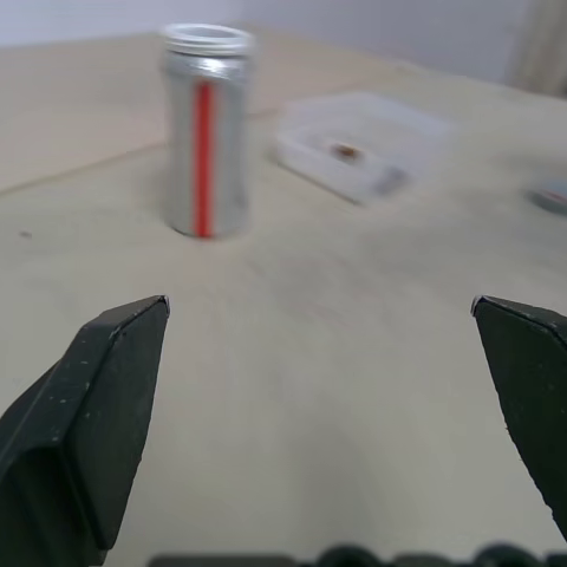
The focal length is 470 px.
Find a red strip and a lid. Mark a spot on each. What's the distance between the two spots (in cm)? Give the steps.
Red strip: at (204, 93), depth ≈ 24.8 cm
Lid: at (184, 38), depth ≈ 24.2 cm
Offset in the image plane ≈ 2.9 cm
Depth offset = 24.8 - 24.2 = 0.6 cm
Straight-line distance = sqrt(offset in the image plane^2 + depth offset^2) = sqrt(2.9^2 + 0.6^2) = 3.0 cm
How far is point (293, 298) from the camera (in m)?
0.250
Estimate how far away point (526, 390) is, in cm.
8.3
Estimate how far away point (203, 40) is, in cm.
24.2
